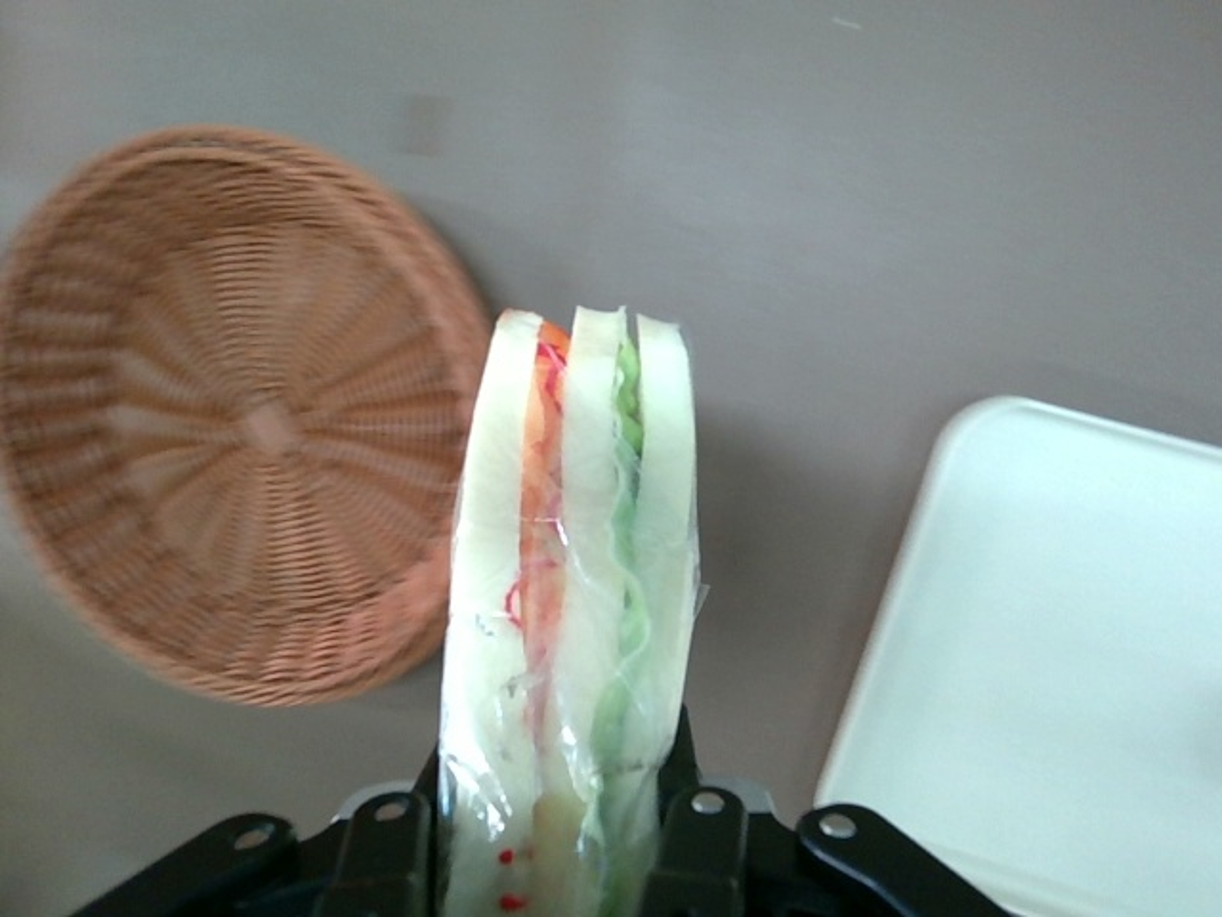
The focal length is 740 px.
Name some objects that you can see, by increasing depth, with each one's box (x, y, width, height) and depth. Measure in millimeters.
1. white plastic tray: [817, 399, 405, 518]; 369 mm
2. brown wicker basket: [0, 126, 489, 579]; 401 mm

